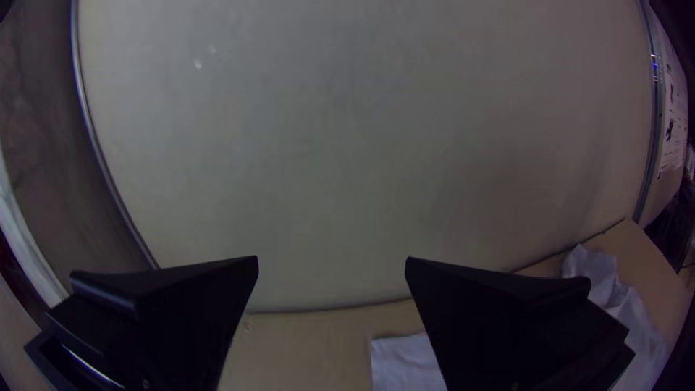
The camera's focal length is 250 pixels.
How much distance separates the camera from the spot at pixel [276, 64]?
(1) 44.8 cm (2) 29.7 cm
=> 2
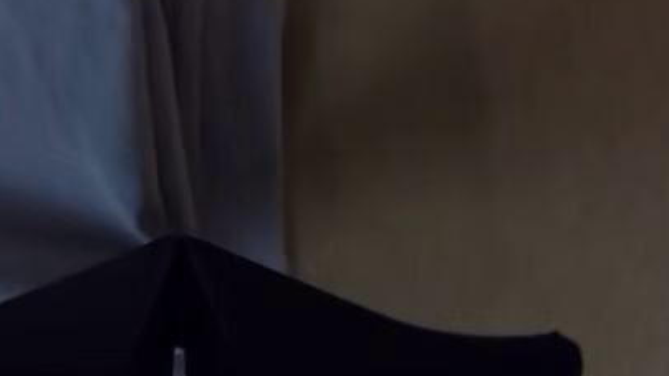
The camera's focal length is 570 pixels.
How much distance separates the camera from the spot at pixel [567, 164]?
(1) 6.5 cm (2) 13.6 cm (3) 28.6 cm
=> 2
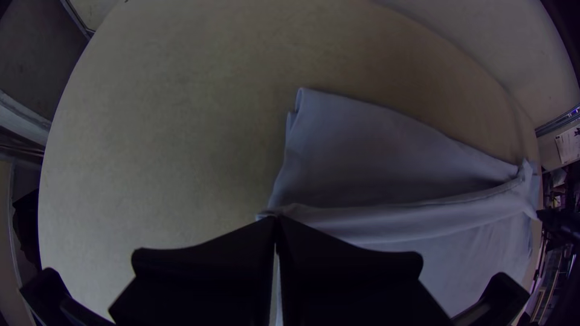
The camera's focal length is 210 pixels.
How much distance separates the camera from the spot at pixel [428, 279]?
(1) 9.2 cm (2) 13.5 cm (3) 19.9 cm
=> 2
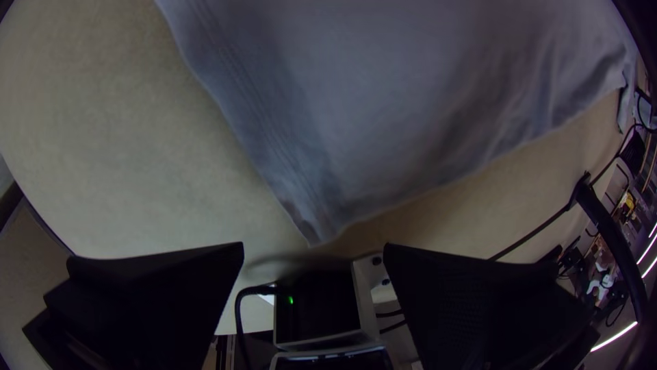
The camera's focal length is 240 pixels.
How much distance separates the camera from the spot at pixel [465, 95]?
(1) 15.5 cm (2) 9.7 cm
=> 2
